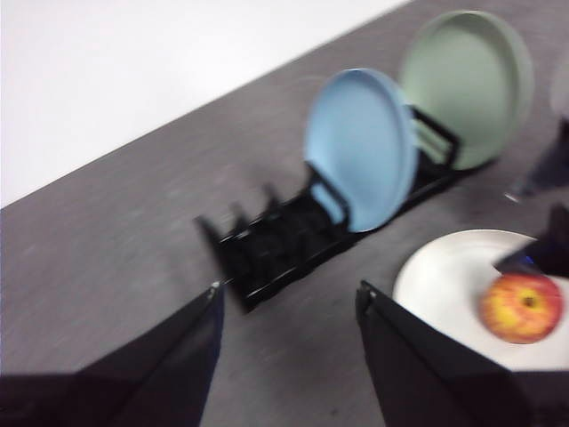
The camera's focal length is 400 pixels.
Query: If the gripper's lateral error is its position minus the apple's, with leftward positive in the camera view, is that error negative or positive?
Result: positive
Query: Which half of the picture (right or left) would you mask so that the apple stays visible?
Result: left
